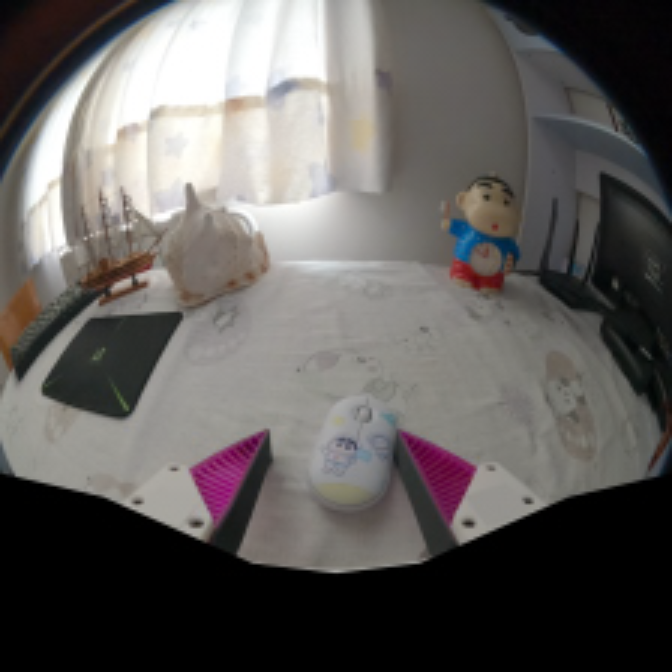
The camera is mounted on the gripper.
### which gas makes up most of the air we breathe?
nitrogen

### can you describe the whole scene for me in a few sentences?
a gripper with magenta ribbed fingers reaches over a table covered in a pale printed cloth, with a white computer mouse between its jaws. further back there's a model sailing ship, a big seashell, a dark flat pad and a cartoon boy figurine in blue and red. a curtained window lights the room from behind, and a black screen stands on the right.

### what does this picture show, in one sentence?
it's a wide-angle view of a gripper positioned around a white cartoon-decorated mouse on a cloth-covered table, with a few ornaments and electronics around it.

### Which of the white mouse at pixel (355, 451) and the pale patterned table at pixel (361, 325) is at the front, depth-wise?
the white mouse

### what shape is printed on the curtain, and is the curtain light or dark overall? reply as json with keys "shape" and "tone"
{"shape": "star", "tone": "light"}

